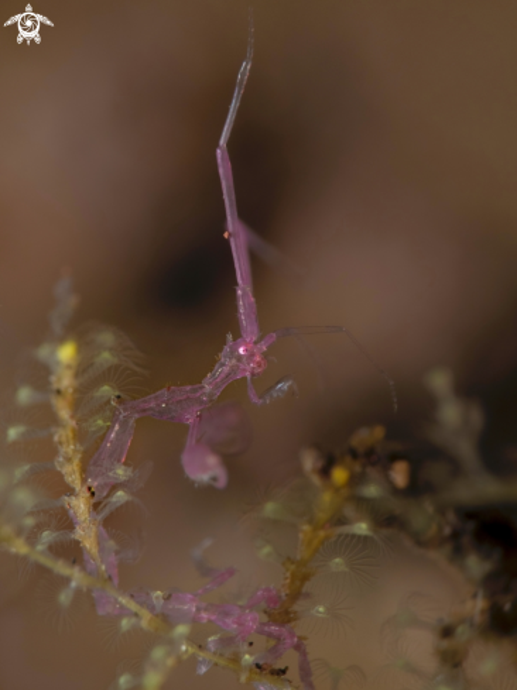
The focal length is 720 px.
(1) Please determine how far apart the spot at pixel [20, 177] and the skeleton shrimp near [230, 354] are. (in centimetres)
Solution: My estimate is 0.8 cm.
(2) distance camera the spot at pixel [40, 246]
(in centimetres)
Solution: It's 2.0 cm away.
(3) Estimate the distance between the camera and the spot at pixel [48, 195]. (in centimetres)
Solution: 2.0 cm.
(4) What is the depth value of the spot at pixel [17, 28] (centimetres)?
Solution: It's roughly 2.0 cm from the lens.
(5) Tell me how far into the scene the skeleton shrimp near [230, 354] sits, measured from the camera. (in centimetres)
Solution: Depth: 1.8 cm.
(6) How far from the camera would you say the spot at pixel [20, 177] is (centimetres)?
Solution: That's 2.0 cm.
